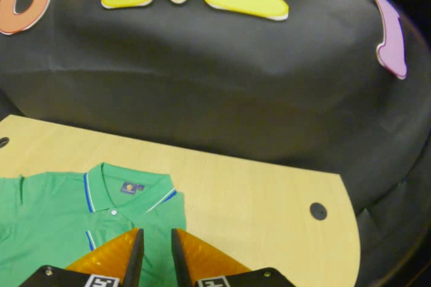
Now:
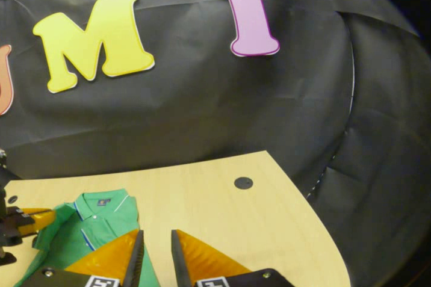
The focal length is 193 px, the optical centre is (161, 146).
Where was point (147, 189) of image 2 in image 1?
[200, 185]
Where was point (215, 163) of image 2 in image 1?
[291, 174]
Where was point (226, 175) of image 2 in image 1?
[301, 195]
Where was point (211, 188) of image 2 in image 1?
[283, 207]
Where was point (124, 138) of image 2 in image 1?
[195, 101]
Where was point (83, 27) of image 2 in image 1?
out of view
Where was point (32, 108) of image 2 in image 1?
[65, 24]
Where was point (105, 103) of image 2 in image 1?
[187, 39]
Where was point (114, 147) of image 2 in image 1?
[172, 108]
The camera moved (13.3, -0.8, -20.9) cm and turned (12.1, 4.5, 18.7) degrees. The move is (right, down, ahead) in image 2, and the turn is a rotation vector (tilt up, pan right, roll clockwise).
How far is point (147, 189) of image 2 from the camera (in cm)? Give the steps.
Match in image 1: (200, 185)
Lens distortion: too large to triangulate
Depth by eye ≈ 56.7 cm
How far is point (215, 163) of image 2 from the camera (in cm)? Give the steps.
Match in image 1: (291, 174)
Lens distortion: too large to triangulate
Depth by eye ≈ 62.2 cm
